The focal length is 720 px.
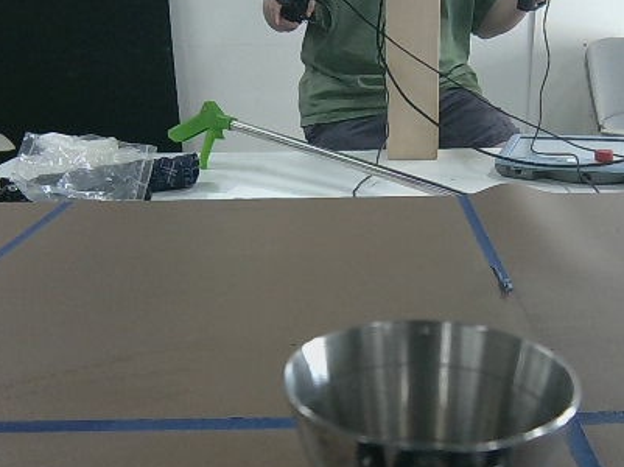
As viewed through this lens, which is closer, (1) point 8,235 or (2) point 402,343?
(2) point 402,343

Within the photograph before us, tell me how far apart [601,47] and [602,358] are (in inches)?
84.85

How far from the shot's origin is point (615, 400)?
0.361 meters

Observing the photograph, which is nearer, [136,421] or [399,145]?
[136,421]

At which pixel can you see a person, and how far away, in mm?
(343, 19), 1575 mm

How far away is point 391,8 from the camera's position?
1.248 metres

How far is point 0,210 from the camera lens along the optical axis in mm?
738

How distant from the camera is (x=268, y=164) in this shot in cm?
133.3

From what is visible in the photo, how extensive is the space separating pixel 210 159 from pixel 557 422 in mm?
1252

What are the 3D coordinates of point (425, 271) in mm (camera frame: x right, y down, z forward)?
(85, 29, 538)

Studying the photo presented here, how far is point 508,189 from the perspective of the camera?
28.46 inches

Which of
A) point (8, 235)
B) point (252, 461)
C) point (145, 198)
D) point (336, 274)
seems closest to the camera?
point (252, 461)

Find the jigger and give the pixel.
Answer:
[431, 447]

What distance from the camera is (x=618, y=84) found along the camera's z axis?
234.7 cm

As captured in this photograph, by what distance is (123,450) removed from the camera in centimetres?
34.6

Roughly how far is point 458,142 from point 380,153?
274 millimetres

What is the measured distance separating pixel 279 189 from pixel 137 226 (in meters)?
0.511

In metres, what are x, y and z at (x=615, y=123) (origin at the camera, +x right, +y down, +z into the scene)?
(0.989, -0.358, 2.300)

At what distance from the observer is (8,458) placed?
0.345m
